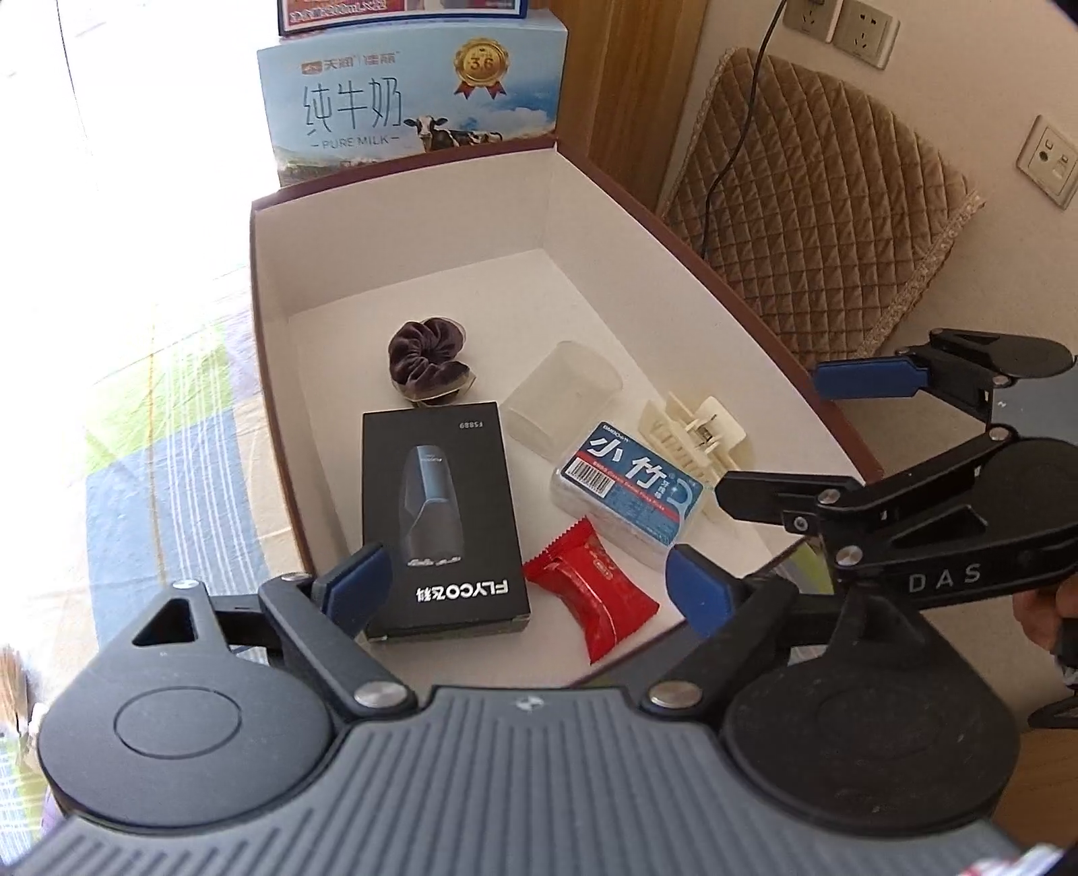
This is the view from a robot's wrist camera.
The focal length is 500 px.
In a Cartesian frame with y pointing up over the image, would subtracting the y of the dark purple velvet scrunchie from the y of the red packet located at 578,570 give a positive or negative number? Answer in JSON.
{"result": "negative"}
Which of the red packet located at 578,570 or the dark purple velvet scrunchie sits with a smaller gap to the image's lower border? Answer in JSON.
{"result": "the red packet"}
